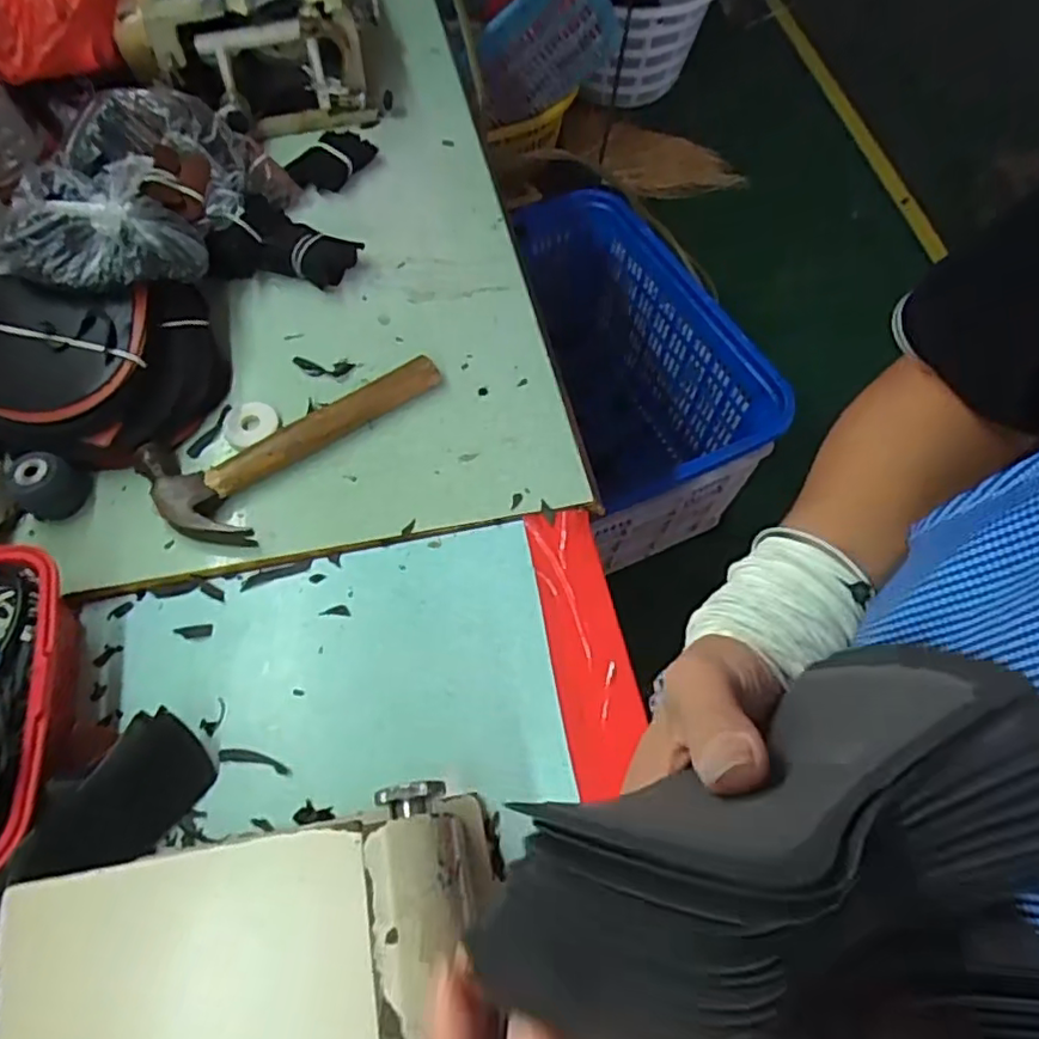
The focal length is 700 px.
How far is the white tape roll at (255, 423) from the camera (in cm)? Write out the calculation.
Edge pixels: (224, 437), (275, 410)
True span ~ 5.3 cm
Span in pixels = sqrt((275 - 224)**2 + (437 - 410)**2) = 58 px
Depth = focal length * true span / span in pixels = 700 * 5.3 / 58 = 64.0 cm
